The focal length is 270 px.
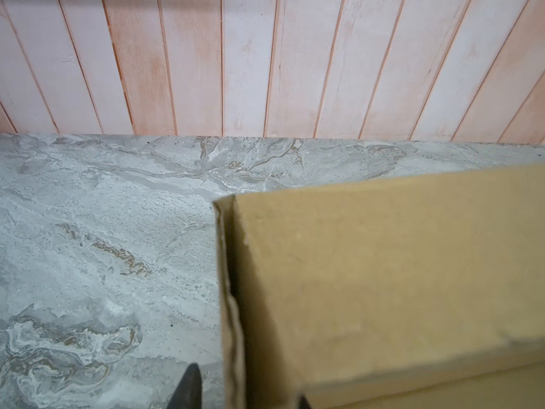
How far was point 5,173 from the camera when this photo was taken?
296 mm

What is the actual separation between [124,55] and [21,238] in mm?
243

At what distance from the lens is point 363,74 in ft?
1.276

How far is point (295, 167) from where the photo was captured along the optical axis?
36.5cm

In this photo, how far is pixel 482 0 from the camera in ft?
1.177

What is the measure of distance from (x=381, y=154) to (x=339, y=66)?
0.126 metres

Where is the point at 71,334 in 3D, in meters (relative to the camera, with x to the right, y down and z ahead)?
(-0.154, 0.093, 0.178)

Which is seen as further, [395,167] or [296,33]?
[395,167]

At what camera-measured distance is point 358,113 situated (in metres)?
0.420

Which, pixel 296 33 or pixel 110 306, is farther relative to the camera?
pixel 296 33

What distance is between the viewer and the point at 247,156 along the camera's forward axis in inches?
14.67

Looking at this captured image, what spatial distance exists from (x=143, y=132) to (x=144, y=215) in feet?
0.591

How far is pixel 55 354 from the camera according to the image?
0.548ft

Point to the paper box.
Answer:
(397, 267)

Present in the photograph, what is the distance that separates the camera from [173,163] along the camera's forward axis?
0.344 meters

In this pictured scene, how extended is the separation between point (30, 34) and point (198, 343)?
406 mm

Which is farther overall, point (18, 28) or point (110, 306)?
point (18, 28)

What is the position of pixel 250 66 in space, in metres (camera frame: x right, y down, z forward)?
(-0.032, -0.170, 0.364)
